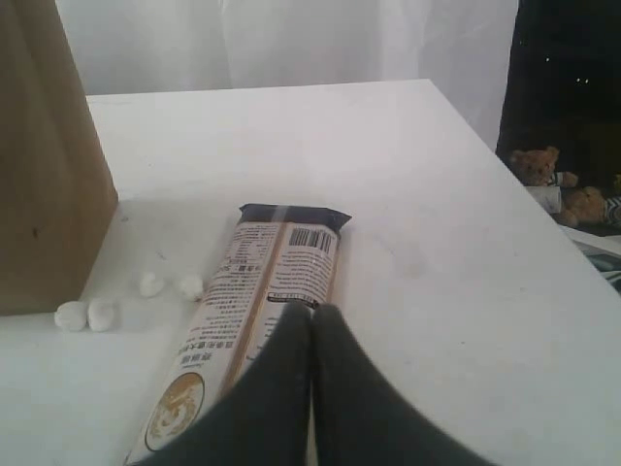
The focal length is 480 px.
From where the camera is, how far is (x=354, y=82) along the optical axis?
773 millimetres

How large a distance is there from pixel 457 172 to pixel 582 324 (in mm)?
214

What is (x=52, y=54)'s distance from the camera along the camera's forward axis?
0.337 metres

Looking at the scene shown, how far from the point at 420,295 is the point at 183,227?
0.708 feet

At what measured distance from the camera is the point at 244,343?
0.948ft

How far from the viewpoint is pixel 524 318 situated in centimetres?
33.6

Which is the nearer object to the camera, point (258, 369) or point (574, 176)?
point (258, 369)

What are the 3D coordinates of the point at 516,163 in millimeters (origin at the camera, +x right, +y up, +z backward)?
(693, 163, -1611)

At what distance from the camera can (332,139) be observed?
0.577 metres

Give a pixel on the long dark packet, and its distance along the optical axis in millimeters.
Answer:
[253,292], 324 millimeters

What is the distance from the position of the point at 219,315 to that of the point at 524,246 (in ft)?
0.846

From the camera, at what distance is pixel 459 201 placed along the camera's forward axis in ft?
1.507

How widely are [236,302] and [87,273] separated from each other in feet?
0.450

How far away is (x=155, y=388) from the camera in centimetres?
29.5

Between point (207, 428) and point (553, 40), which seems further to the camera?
point (553, 40)

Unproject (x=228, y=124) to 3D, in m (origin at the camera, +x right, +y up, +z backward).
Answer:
(-0.105, 0.113, -0.617)

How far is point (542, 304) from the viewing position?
0.347 meters

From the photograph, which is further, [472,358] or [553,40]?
[553,40]
